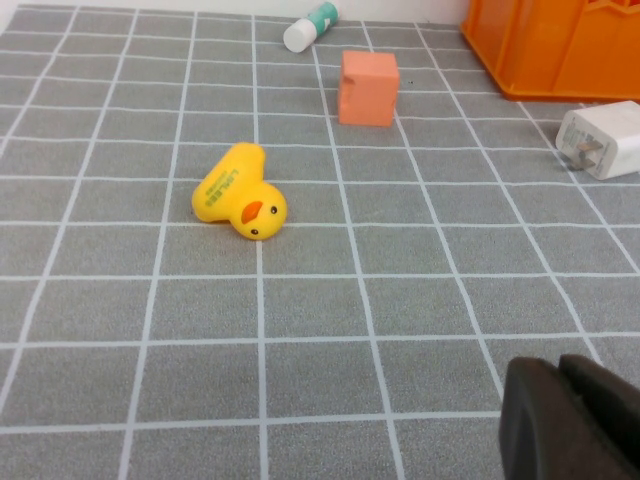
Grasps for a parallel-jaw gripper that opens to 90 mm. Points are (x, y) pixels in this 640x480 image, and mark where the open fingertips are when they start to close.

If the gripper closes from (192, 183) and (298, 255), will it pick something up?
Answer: Yes

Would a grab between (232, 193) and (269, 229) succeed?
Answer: No

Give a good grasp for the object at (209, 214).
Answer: [[173, 213], [306, 214]]

